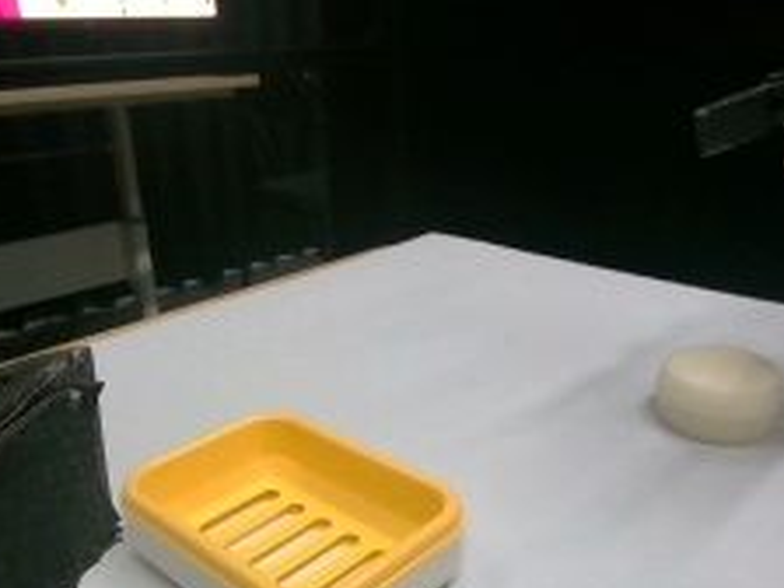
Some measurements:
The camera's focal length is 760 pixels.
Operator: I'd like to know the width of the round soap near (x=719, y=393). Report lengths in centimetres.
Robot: around 6.2 centimetres
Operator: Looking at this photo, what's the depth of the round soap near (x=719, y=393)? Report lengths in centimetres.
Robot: around 40.0 centimetres
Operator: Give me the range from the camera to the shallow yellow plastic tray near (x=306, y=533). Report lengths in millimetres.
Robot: around 331 millimetres
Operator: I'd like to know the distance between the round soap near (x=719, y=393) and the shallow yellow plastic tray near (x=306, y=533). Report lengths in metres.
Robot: around 0.227 metres
